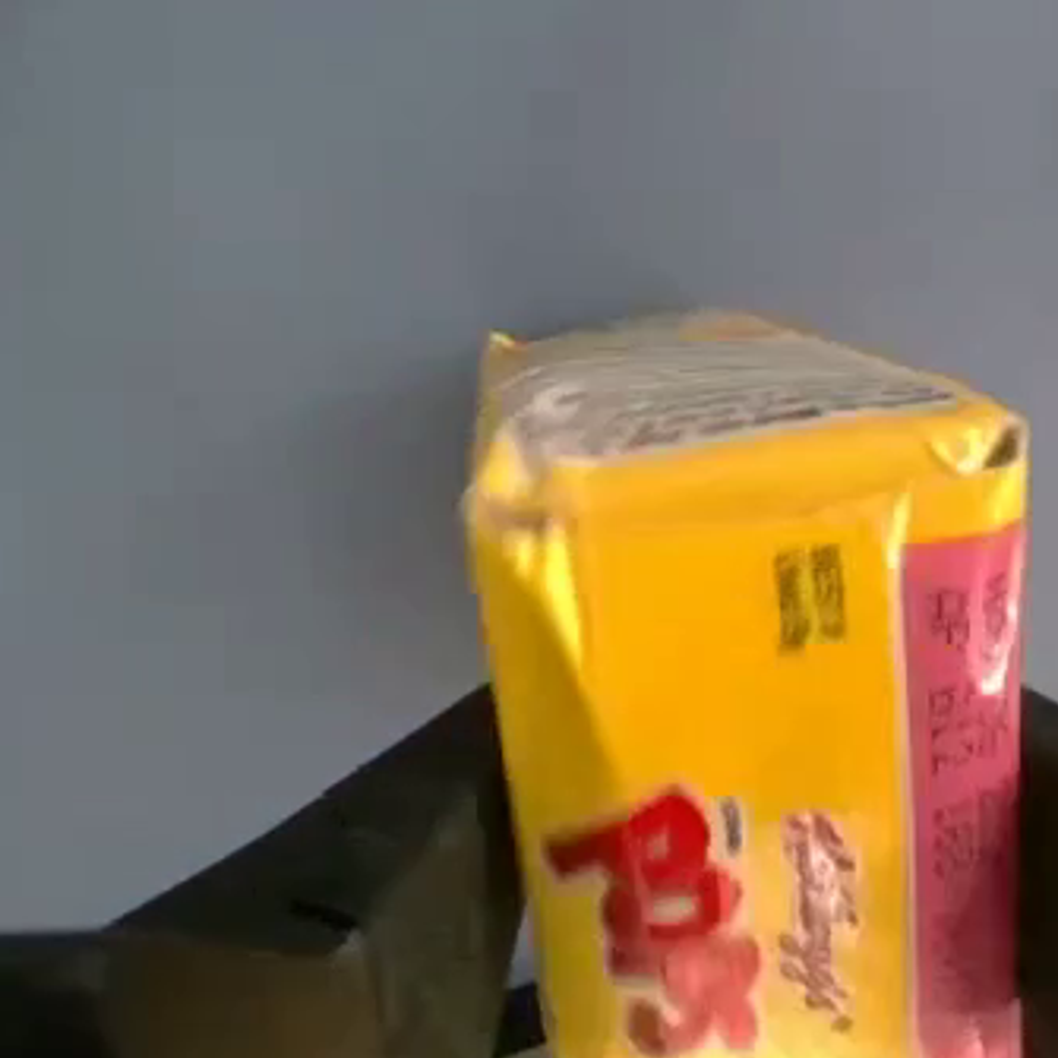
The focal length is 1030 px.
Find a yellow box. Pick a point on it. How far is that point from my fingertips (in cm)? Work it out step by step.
Where the fingertips would meet: pixel (770, 718), depth ~ 10.9 cm
Yellow box: pixel (743, 746), depth ~ 7.4 cm
Forward = object depth - fingertip depth = 7.4 - 10.9 = -3.5 cm
Right of the fingertips ~ -0.5 cm
Down from the fingertips ~ -0.4 cm
Total distance = sqrt(forward**2 + right**2 + down**2) = sqrt((-3.5)**2 + (-0.5)**2 + (-0.4)**2) = 3.6 cm
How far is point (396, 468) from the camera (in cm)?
19.2
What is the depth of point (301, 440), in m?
0.19
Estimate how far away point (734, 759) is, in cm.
7.4
